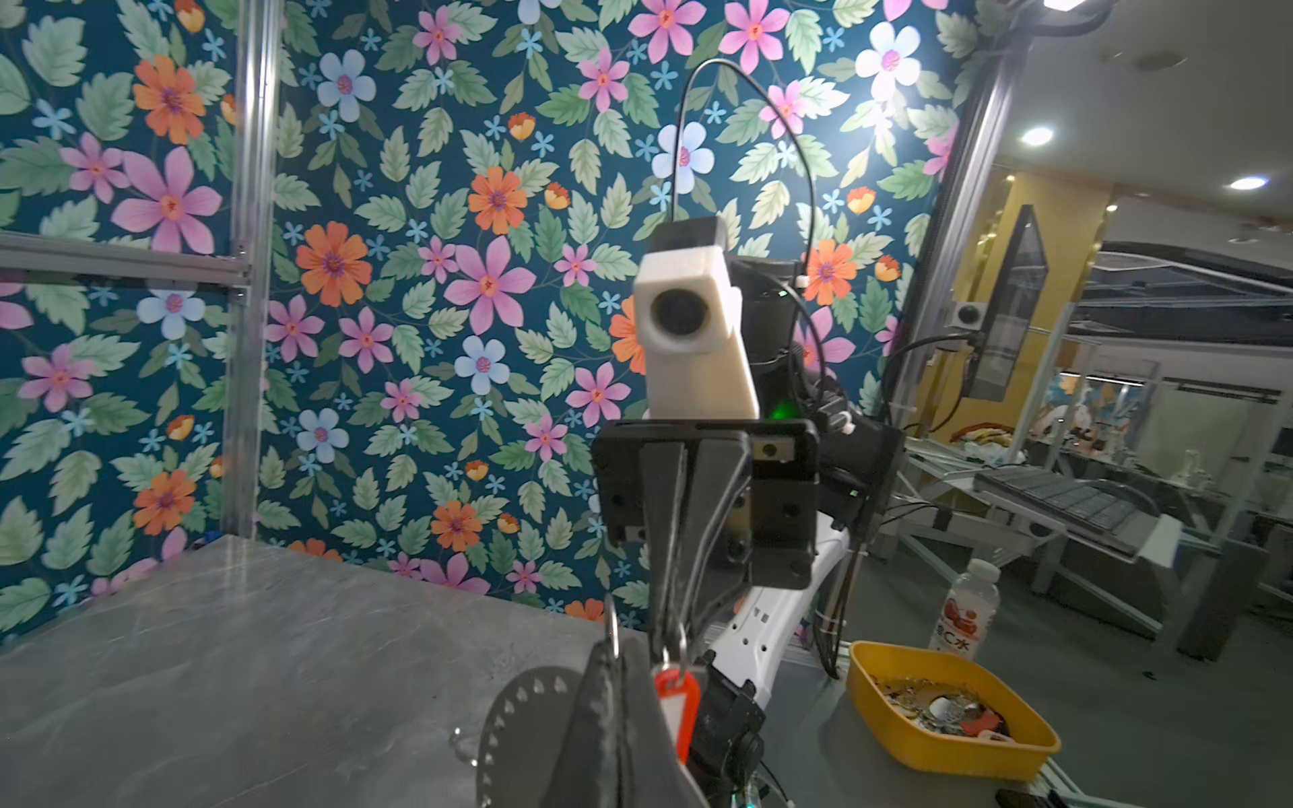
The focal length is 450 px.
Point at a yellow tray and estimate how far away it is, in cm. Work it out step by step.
Location: (903, 728)
Endpoints: (852, 700), (1052, 729)
Span in the image = √((1052 − 852)² + (729 − 700)²) = 202 px
Real span ≈ 26.4 cm
Depth = focal length × real span / span in the image = 450 × 26.4 / 202 = 58.8 cm
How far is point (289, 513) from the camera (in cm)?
79.4
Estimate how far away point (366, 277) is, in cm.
71.9
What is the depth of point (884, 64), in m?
0.63
